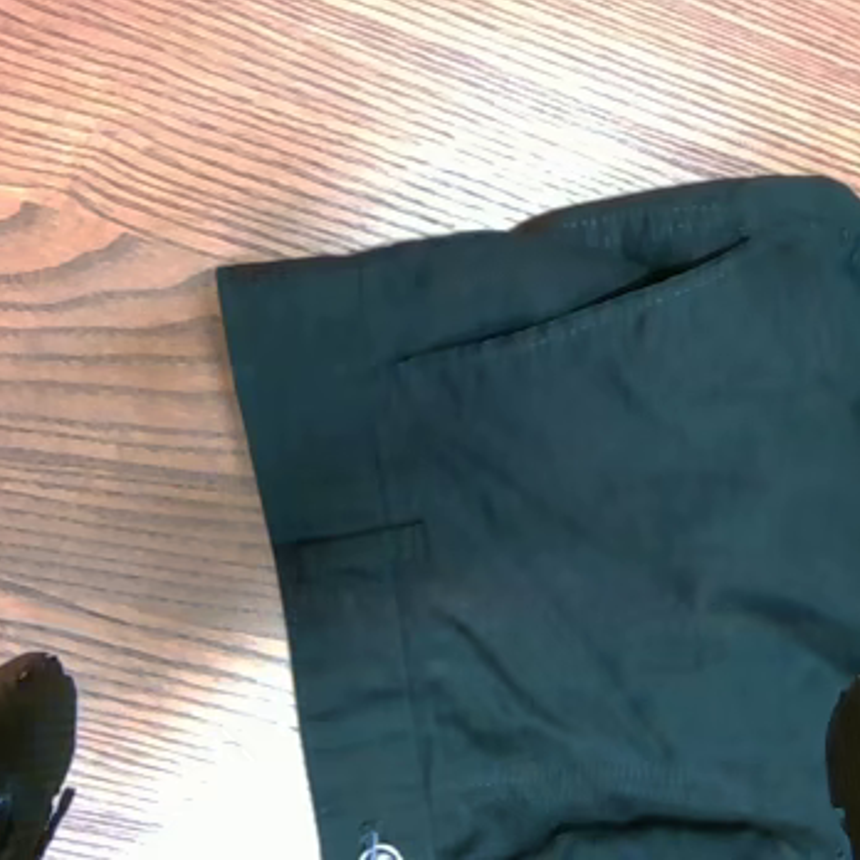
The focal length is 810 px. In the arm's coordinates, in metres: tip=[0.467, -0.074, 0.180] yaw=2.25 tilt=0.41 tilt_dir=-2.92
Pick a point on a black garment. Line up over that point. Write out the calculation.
Black garment: at (715, 443)
Going straight down, the gripper lands at: (353, 468)
Offset right in the image: about 0.132 m
Offset up in the image: about 0.008 m
Image right, in the arm's axes = (cos(yaw), sin(yaw)) = (cos(2.25), sin(2.25)) = (-0.628, 0.778)
Image up, in the arm's axes = (-sin(yaw), cos(yaw)) = (-0.778, -0.628)
Move = offset right * image right + offset up * image up = 0.132 * (-0.628, 0.778) + 0.008 * (-0.778, -0.628) = (-0.089, 0.098) m
New position = tip + move = (0.467, -0.074) + (-0.089, 0.098) = (0.378, 0.024) m
Length of the move = sqrt((-0.089)^2 + 0.098^2) = 0.132 m
Lined up before the move (within 0.02 m)? 0.132 >= 0.02, so no
